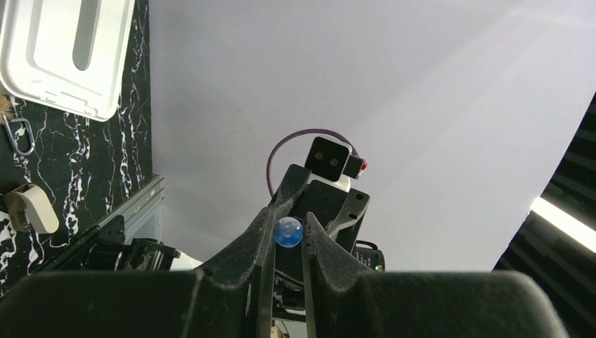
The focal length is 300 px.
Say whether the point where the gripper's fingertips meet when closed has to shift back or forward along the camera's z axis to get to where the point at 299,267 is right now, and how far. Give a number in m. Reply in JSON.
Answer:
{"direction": "forward", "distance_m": 0.112}

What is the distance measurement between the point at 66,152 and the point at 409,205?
71.3cm

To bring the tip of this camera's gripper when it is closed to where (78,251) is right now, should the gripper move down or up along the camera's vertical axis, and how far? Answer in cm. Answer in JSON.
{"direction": "down", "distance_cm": 11.4}

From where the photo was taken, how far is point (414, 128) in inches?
27.35

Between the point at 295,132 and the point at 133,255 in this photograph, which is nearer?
the point at 133,255

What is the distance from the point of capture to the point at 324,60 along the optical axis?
67.1cm

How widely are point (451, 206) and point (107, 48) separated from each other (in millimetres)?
795

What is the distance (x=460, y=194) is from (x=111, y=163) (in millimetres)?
774

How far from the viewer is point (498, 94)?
651 mm

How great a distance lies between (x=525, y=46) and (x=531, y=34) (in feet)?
0.072

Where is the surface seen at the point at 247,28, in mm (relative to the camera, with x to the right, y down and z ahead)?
(-99, -310, 653)

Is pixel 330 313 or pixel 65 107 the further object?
pixel 65 107

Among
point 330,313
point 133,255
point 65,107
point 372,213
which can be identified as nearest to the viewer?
point 330,313

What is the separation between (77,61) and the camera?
42.3 centimetres

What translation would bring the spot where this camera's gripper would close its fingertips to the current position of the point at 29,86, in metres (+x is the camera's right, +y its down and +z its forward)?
(-0.310, -0.119, 0.206)

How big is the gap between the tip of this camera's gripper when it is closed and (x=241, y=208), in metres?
0.682

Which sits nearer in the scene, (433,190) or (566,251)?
(433,190)

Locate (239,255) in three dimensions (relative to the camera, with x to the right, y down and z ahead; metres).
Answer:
(-0.015, 0.023, 0.083)

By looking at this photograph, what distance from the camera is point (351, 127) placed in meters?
0.712

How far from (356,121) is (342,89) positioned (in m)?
0.081

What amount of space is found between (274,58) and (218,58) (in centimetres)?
12.4

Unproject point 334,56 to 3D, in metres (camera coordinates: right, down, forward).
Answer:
(0.091, -0.253, 0.667)

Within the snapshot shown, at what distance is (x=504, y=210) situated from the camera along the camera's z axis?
2.447 ft

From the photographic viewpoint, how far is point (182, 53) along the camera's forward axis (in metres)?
0.674

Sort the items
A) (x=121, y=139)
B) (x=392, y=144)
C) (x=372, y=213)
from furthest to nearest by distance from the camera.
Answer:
(x=372, y=213) → (x=392, y=144) → (x=121, y=139)

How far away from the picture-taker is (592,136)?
5.763 feet

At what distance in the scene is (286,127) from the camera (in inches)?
28.52
